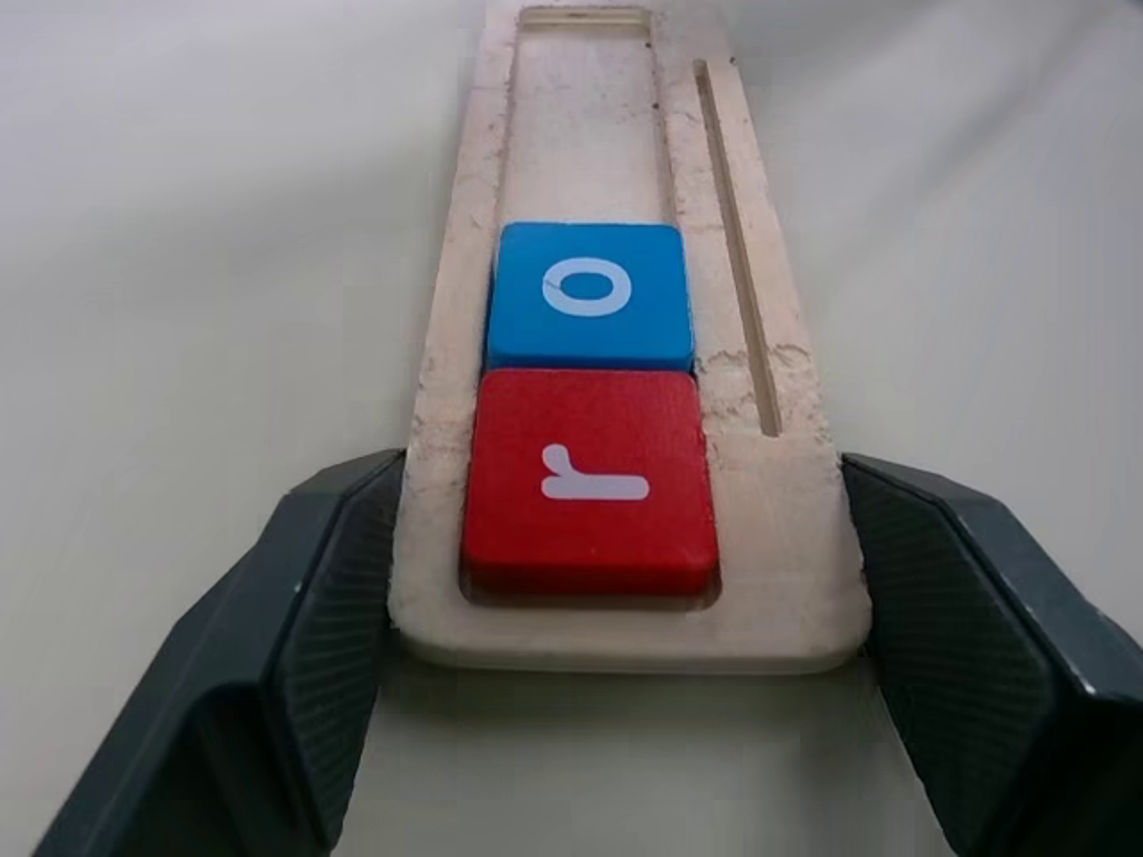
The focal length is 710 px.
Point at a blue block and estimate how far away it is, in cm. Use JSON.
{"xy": [590, 295], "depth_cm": 11.3}
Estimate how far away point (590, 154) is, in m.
0.154
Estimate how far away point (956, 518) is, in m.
0.072
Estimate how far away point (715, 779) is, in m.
0.086
